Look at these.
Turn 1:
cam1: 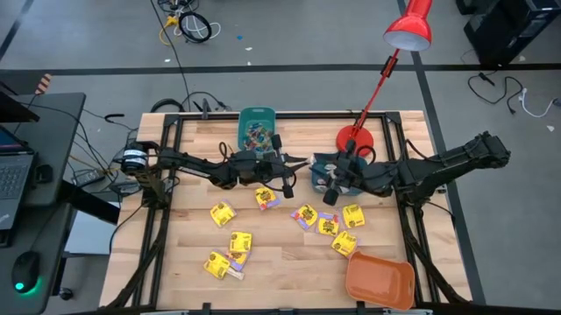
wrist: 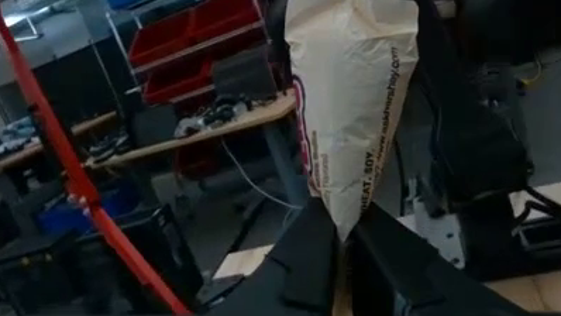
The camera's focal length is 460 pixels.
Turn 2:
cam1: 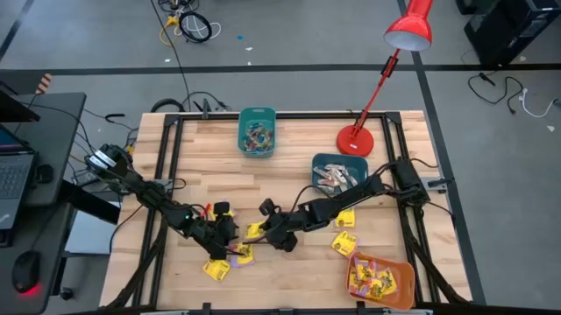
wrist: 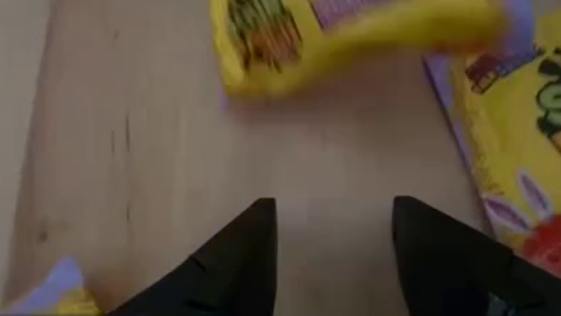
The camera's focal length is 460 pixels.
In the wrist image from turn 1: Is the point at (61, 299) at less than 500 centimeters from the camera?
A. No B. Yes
B. Yes
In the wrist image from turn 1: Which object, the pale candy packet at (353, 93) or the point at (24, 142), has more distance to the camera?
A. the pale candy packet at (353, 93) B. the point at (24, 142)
B. the point at (24, 142)
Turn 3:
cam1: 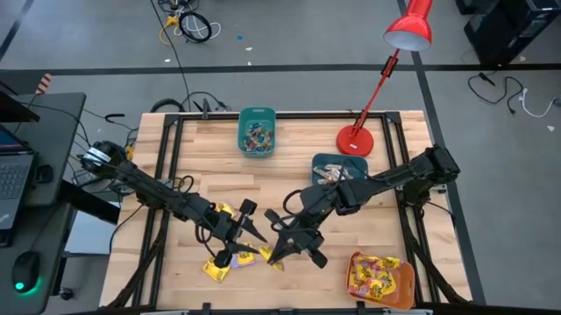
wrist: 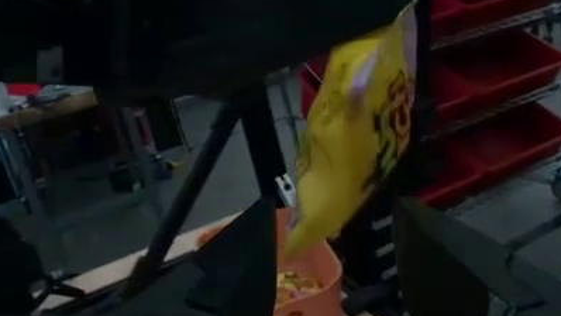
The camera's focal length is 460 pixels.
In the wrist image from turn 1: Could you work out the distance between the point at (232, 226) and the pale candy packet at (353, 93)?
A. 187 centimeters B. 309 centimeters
B. 309 centimeters
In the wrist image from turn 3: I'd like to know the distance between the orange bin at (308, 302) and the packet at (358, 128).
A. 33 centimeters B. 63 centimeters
A. 33 centimeters
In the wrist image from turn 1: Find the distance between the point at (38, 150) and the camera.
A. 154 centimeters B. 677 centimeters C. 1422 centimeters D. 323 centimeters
D. 323 centimeters
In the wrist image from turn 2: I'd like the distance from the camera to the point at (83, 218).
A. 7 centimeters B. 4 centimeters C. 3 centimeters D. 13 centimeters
D. 13 centimeters
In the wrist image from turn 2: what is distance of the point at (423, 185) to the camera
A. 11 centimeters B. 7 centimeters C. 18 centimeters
A. 11 centimeters
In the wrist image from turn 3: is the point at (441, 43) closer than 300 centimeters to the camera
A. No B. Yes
B. Yes
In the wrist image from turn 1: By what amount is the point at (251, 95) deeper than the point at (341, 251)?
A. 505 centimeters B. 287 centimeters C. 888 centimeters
B. 287 centimeters
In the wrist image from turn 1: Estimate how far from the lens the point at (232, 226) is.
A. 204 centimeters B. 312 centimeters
B. 312 centimeters
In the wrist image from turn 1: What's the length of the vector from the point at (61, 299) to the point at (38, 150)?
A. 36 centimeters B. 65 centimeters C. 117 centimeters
C. 117 centimeters
